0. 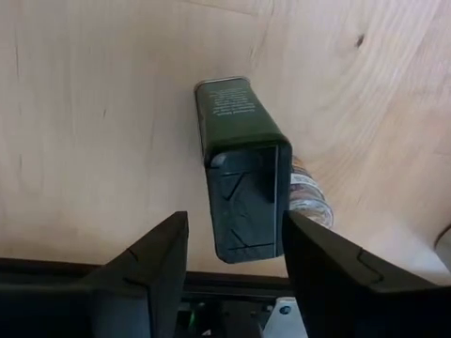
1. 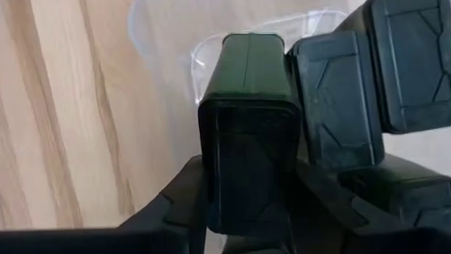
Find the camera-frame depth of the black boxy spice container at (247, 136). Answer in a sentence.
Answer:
It's about 8.8 cm away.
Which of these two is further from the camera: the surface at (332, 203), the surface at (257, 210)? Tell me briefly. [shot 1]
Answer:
The surface at (257, 210), I'd say.
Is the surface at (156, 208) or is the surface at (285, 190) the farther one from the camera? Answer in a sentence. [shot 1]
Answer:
The surface at (285, 190) is the more distant one.
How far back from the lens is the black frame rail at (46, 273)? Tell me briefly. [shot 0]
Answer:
Maybe 22.1 cm.
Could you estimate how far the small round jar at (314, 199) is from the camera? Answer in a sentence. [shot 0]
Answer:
It's 16.3 cm away.
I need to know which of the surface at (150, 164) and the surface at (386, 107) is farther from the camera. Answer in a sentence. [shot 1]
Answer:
That's the surface at (150, 164).
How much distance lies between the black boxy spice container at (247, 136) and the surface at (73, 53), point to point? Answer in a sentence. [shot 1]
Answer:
It's about 19.9 cm.
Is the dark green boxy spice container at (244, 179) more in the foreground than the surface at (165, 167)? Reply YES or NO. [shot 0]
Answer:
YES
